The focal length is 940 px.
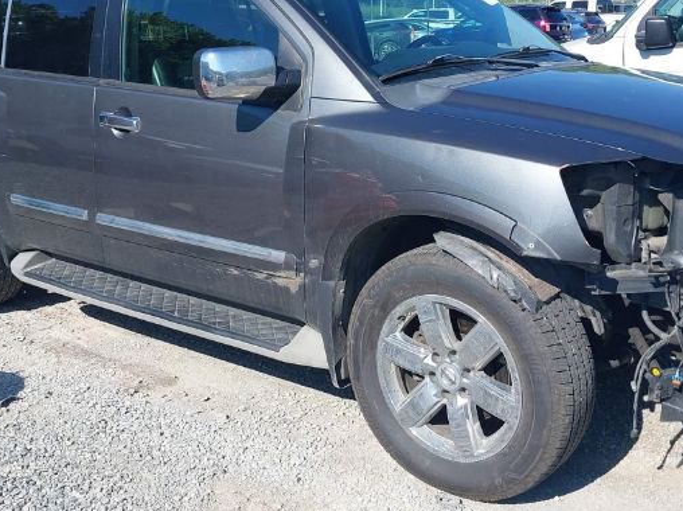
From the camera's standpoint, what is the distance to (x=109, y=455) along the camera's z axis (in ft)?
12.3

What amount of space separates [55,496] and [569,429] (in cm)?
182

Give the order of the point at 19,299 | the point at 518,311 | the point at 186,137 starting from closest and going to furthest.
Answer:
the point at 518,311, the point at 186,137, the point at 19,299

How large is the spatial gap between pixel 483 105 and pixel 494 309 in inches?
29.2

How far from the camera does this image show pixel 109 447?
3799 mm

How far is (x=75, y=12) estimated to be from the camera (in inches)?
176

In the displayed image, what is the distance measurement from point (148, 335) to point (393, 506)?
2133 mm

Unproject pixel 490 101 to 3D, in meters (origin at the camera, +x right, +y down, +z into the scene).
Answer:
(0.53, -0.55, 3.33)

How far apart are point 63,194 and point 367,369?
75.7 inches

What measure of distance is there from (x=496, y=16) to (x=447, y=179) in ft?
5.54

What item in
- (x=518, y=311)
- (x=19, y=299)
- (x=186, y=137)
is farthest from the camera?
(x=19, y=299)

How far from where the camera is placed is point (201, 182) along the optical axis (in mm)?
3900

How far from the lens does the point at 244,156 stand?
12.3ft

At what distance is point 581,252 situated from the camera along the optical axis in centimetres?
291

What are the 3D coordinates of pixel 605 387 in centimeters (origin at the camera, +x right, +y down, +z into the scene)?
(119, 59, 427)

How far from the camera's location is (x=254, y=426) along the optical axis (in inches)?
156

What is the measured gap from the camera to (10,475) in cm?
357

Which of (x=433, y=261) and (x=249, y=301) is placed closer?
(x=433, y=261)

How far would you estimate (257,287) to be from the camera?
12.7ft

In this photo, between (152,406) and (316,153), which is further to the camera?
(152,406)

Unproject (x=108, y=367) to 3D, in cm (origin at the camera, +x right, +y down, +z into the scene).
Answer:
(-114, 54, 461)

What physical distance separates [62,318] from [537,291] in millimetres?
3209

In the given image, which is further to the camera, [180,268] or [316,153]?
[180,268]
